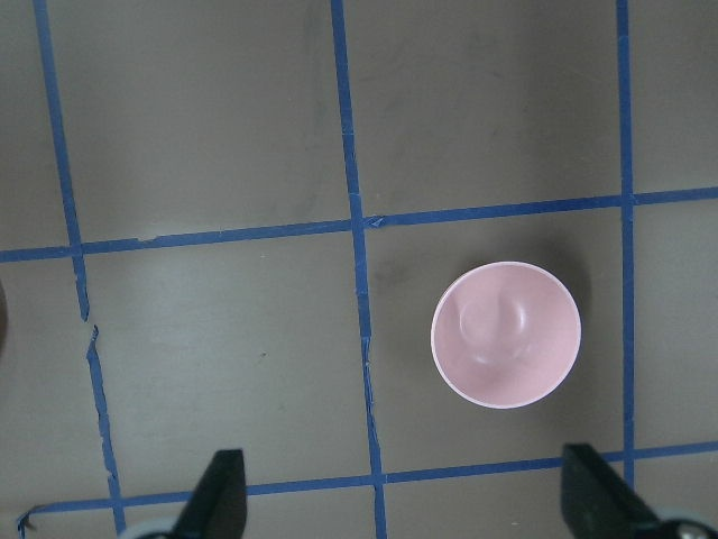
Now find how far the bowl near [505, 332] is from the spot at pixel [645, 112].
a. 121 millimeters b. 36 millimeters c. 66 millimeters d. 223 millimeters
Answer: d
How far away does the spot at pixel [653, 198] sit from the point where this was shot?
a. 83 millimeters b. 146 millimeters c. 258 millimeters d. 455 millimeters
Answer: d
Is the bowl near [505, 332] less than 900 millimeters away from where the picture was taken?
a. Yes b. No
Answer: a
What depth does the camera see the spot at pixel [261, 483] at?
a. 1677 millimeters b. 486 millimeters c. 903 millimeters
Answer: b
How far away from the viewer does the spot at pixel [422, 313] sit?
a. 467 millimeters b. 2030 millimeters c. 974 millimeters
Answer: a
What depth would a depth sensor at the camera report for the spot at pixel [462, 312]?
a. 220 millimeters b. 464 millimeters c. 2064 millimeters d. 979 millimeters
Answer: b
